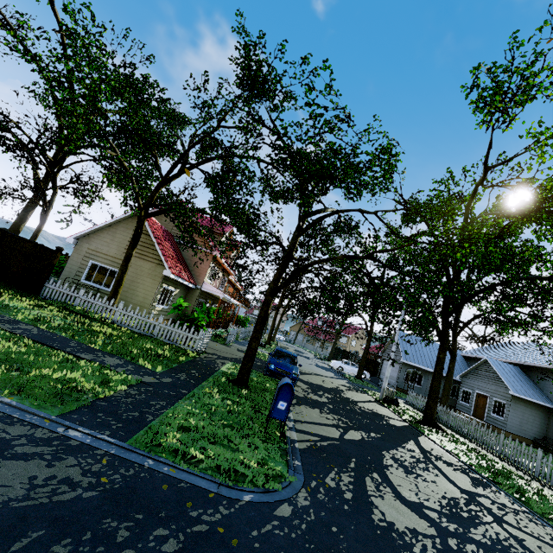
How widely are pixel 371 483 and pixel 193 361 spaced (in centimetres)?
773

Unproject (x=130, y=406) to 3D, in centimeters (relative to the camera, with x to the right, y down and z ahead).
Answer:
(-300, 266, 566)

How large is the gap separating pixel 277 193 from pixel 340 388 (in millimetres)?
13544

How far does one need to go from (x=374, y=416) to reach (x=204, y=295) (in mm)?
15741

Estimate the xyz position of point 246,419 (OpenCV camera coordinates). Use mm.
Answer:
(-756, 3628, 7016)

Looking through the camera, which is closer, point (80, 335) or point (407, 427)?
point (80, 335)

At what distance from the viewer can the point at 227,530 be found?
335cm

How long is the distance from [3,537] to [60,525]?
42 centimetres

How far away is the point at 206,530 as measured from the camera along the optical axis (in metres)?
3.26

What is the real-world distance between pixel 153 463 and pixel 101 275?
19964 mm

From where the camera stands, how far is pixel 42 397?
4840mm

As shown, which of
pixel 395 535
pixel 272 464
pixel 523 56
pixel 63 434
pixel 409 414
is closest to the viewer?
pixel 63 434

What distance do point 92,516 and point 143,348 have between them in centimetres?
779

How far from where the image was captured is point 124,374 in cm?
717

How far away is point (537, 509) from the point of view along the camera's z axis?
7.74m

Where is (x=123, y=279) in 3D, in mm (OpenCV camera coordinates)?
(-7926, 156, 14289)

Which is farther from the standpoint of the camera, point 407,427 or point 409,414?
point 409,414

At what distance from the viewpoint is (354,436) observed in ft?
29.3

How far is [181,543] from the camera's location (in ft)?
9.74

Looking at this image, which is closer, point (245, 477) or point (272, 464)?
point (245, 477)

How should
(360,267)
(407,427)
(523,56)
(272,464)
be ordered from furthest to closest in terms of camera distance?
1. (360,267)
2. (407,427)
3. (523,56)
4. (272,464)

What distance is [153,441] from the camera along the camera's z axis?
4613mm

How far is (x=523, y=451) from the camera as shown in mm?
12562
